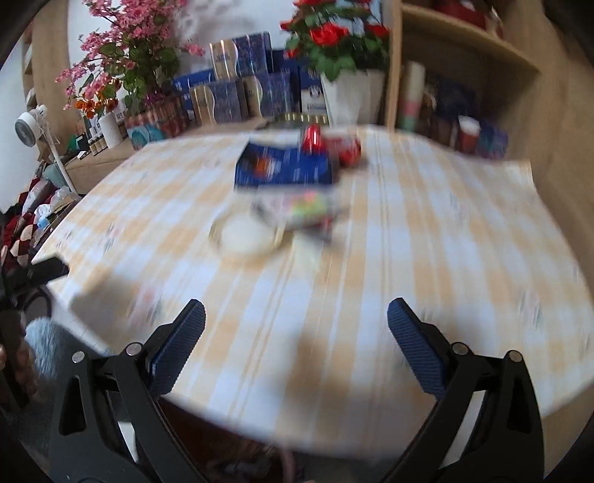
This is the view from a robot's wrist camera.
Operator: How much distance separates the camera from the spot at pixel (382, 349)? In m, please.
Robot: around 0.175 metres
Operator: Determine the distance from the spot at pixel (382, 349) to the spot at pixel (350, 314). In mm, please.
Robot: around 46 millimetres
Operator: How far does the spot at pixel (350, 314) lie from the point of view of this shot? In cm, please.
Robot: around 20.3 centimetres
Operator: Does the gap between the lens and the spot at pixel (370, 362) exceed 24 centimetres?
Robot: no
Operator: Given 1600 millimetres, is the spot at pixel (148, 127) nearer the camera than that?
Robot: yes
